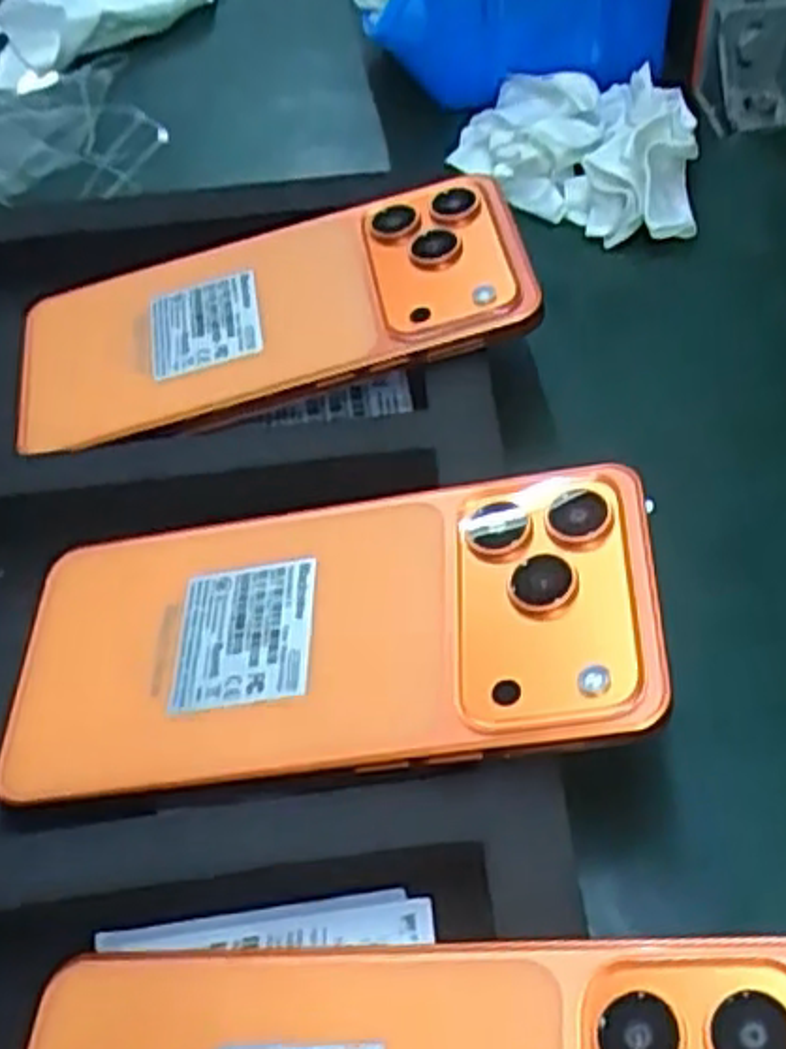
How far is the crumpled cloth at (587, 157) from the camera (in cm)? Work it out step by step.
Edges: (448, 157), (697, 157)
Physical span ≈ 9.9 cm
Span in the image = 697 - 448 = 249 px
Focal length ≈ 1070 px
Depth = focal length * physical span / span in the image = 1070 * 9.9 / 249 = 42.5 cm
